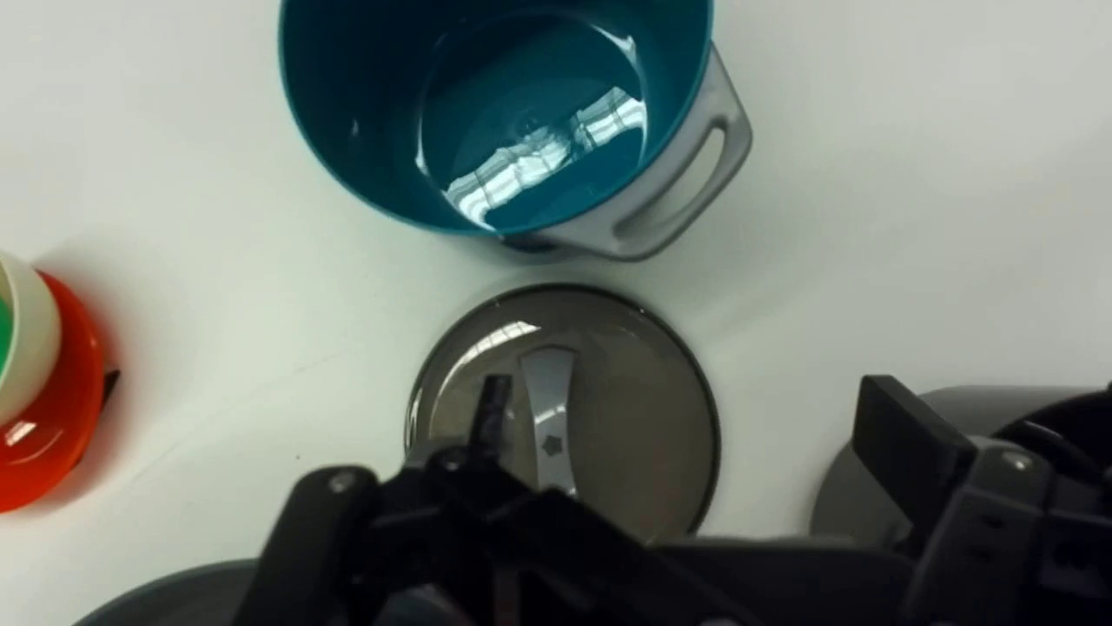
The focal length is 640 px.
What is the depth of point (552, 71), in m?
0.241
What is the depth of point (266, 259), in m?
0.248
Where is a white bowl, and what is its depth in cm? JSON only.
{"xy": [35, 329], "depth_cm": 22.0}
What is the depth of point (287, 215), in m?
0.249
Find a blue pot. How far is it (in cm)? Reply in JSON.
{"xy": [520, 113], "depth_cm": 24.1}
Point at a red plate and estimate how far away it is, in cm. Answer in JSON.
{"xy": [65, 444], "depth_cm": 23.7}
